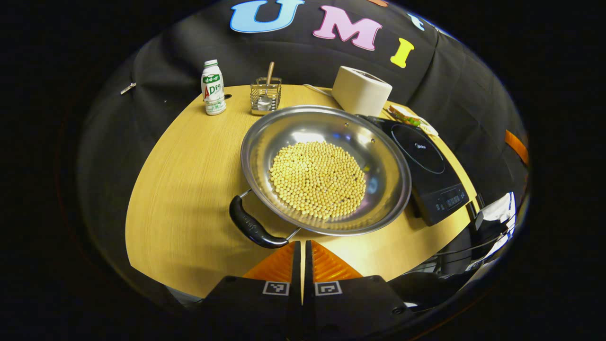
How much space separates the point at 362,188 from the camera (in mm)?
256

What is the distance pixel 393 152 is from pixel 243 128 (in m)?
0.334

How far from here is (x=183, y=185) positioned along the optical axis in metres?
0.208

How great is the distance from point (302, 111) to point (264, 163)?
0.139 metres

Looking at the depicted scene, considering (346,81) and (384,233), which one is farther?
(346,81)

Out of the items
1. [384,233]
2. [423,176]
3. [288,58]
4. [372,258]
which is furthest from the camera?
[288,58]

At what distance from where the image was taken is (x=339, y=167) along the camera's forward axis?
10.93 inches

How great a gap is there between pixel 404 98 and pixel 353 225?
1160mm

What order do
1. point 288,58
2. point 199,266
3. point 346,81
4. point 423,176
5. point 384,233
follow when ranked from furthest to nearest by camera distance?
point 288,58
point 346,81
point 423,176
point 384,233
point 199,266

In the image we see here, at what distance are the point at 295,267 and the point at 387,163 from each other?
0.249m

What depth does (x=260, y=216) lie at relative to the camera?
8.10 inches

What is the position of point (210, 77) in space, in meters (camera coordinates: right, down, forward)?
(-0.249, -0.282, 0.258)

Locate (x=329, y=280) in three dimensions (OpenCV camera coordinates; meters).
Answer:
(0.014, 0.076, 0.073)

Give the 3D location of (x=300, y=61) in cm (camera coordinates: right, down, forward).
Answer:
(-2.9, -60.9, 54.4)

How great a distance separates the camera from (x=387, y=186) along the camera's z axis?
0.234m

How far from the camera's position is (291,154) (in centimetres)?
27.8

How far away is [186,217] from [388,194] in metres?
0.323

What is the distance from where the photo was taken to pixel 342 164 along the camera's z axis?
285 mm

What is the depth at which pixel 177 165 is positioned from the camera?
23.1 cm

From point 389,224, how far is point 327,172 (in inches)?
6.08

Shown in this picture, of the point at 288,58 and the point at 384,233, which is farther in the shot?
the point at 288,58

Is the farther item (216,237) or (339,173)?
(339,173)

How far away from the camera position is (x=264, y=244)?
0.128 m
